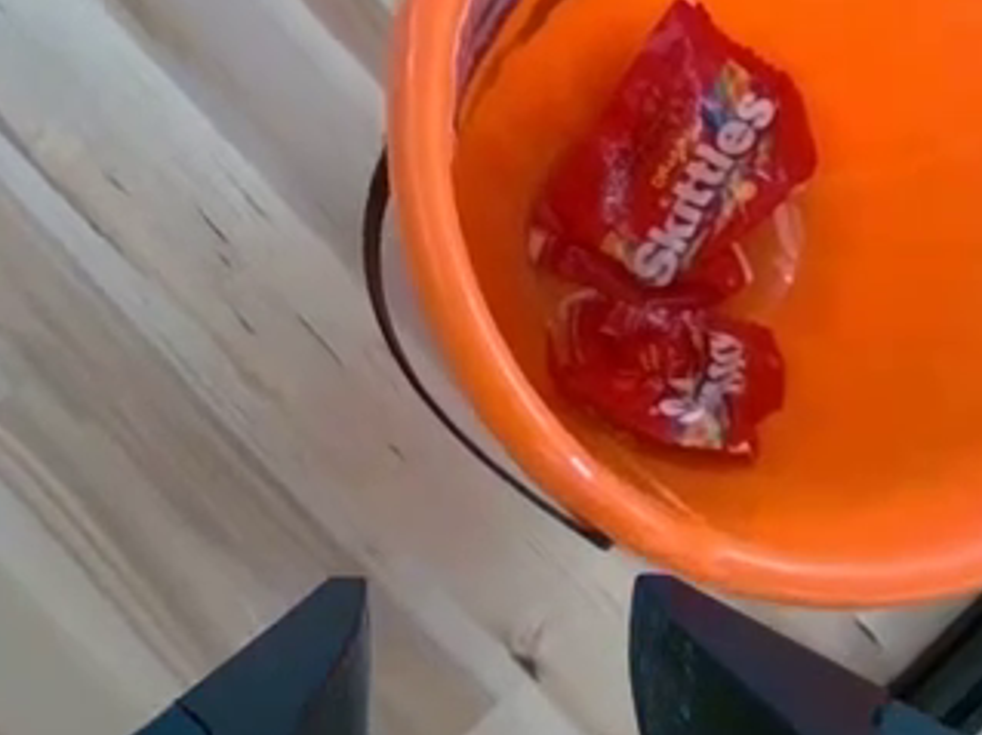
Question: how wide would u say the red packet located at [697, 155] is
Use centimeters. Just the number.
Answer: 7.5

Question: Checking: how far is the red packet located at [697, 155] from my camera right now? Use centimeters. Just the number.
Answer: 27.8

